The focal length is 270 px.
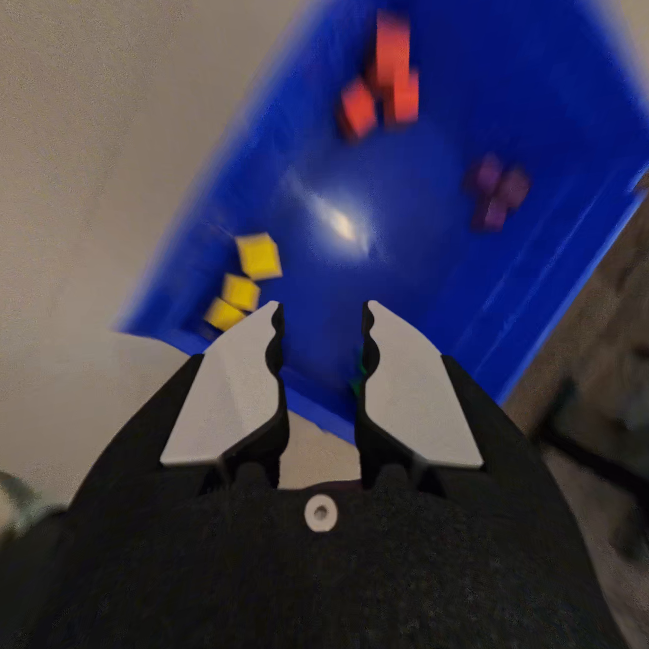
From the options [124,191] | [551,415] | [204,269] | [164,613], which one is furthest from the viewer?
[551,415]

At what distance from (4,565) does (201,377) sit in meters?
0.342

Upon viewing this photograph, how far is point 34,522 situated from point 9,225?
243mm

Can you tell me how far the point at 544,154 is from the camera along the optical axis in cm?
22.2

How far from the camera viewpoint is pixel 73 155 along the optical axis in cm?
19.1

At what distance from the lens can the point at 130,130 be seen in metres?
0.196

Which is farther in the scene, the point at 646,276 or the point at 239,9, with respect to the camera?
the point at 646,276

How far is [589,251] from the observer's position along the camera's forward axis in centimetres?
18.7

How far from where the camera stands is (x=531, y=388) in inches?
50.32

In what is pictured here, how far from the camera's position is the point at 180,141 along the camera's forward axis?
0.204m

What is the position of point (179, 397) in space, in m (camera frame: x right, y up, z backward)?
(-0.040, -0.020, -0.076)

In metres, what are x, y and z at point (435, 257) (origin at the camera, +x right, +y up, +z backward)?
(0.109, 0.065, -0.266)

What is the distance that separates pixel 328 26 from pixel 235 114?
0.339ft

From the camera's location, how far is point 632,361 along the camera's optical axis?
4.554ft

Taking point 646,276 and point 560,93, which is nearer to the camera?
point 560,93

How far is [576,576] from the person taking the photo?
45 mm

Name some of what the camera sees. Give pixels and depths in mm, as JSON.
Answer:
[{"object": "blue bin", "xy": [439, 263], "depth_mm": 268}]

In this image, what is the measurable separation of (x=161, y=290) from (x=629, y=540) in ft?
8.765
